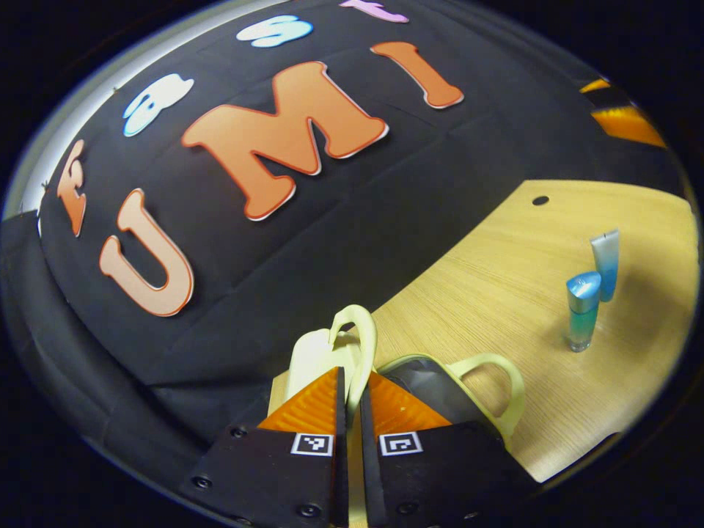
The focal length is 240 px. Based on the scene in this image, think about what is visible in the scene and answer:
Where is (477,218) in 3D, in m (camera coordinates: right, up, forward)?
(0.383, 0.160, 0.631)

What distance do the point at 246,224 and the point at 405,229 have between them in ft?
1.25

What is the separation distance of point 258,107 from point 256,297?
0.51 m

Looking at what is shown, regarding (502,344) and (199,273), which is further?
(199,273)

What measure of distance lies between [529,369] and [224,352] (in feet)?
2.33

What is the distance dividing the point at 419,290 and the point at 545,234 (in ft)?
1.22

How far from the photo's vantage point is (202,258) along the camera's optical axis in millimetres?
459

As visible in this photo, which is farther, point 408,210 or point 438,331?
point 408,210

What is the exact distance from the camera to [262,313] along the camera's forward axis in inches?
21.50

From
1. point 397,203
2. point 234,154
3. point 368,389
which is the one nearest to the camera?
point 368,389

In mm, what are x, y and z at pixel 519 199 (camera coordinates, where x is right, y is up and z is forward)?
(541, 241, 590)

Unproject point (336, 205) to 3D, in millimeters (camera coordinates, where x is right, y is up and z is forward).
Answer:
(-35, 148, 510)

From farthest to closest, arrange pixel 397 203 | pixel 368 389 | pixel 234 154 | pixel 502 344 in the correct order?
pixel 397 203 → pixel 234 154 → pixel 502 344 → pixel 368 389

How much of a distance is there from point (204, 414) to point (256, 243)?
736 mm

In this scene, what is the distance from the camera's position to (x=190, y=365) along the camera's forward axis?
0.53 m

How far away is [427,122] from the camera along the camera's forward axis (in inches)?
19.51

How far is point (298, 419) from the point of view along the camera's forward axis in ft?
0.26

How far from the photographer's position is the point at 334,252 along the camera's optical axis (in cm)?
54.4

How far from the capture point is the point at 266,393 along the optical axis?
0.62 metres

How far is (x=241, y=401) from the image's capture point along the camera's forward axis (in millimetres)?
603

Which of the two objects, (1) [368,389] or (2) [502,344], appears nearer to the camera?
(1) [368,389]

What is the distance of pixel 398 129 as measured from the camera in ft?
1.59

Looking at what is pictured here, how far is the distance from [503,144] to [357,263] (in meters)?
0.60
